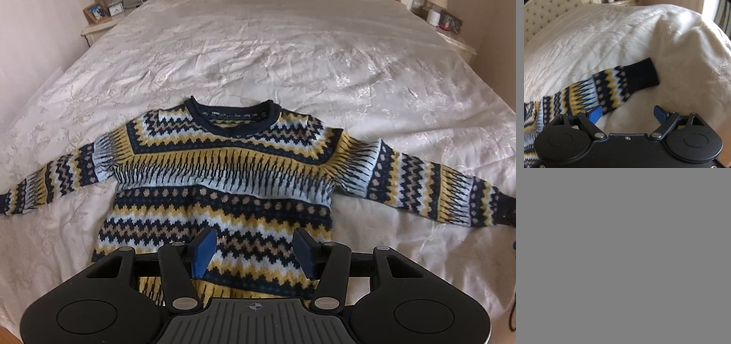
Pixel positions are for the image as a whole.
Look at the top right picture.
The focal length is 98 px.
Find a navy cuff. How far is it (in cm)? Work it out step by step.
Location: (641, 76)
Edges: (627, 80), (656, 70)
Size in the image = √((656 - 627)² + (80 - 70)²) = 31 px
True size ≈ 6.6 cm
Depth = focal length · true size / size in the image = 98 · 6.6 / 31 = 20.9 cm
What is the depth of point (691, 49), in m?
0.134
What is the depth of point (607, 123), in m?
0.208
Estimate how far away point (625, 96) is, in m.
0.208
